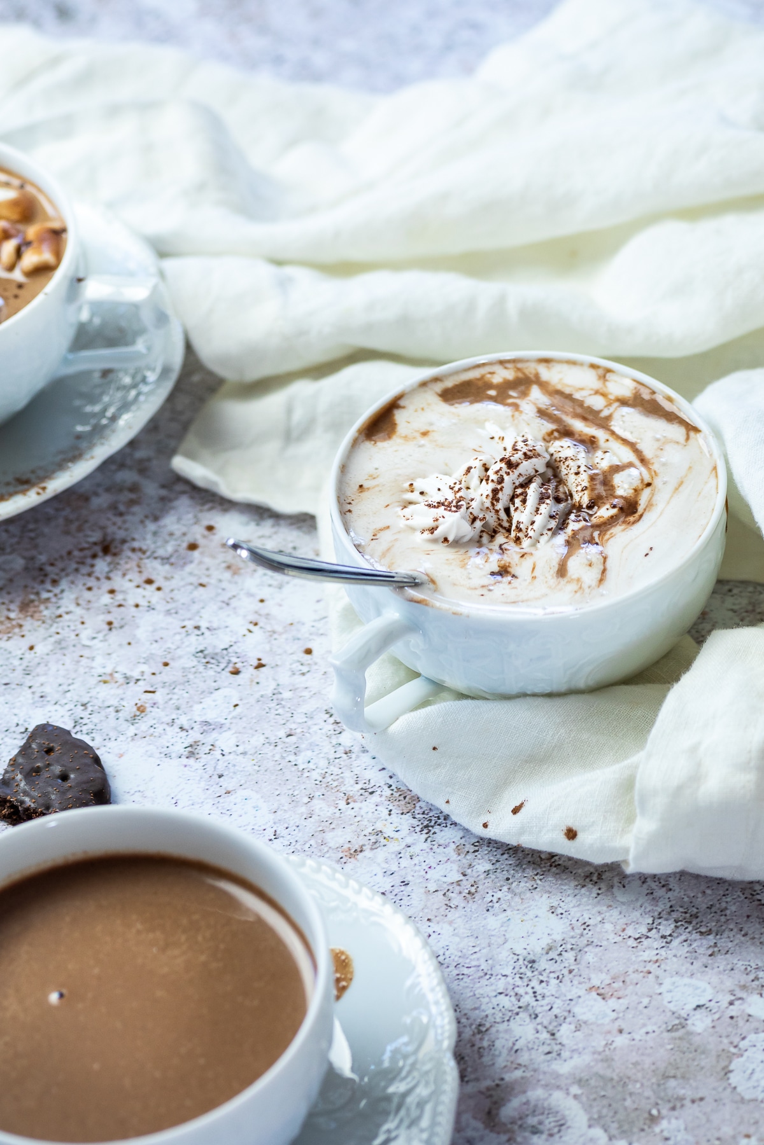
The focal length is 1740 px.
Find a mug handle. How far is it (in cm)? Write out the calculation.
Pixel: (358, 678)
Edges: (369, 731), (379, 616)
Span in pixels = sqrt((379 - 369)^2 + (731 - 616)^2) = 115 px
Actual span: about 3.1 cm
Distance = focal length * actual span / span in pixels = 1740 * 3.1 / 115 = 46.9 cm
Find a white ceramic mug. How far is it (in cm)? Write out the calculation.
Pixel: (516, 629)
Edges: (333, 659), (722, 553)
Span in pixels = sqrt((722 - 333)^2 + (659 - 553)^2) = 403 px
Actual span: about 10.9 cm
Distance = focal length * actual span / span in pixels = 1740 * 10.9 / 403 = 47.1 cm
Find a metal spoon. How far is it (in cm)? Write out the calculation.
Pixel: (322, 567)
Edges: (228, 546), (425, 583)
Span in pixels = sqrt((425 - 228)^2 + (583 - 546)^2) = 200 px
Actual span: about 5.4 cm
Distance = focal length * actual span / span in pixels = 1740 * 5.4 / 200 = 47.0 cm
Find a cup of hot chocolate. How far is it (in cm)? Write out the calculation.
Pixel: (524, 528)
Edges: (352, 600), (716, 446)
Span in pixels = sqrt((716 - 352)^2 + (600 - 446)^2) = 395 px
Actual span: about 11.1 cm
Distance = focal length * actual span / span in pixels = 1740 * 11.1 / 395 = 48.9 cm
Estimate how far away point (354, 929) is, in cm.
42.1
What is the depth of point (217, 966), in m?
0.39
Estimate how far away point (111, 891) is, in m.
0.40
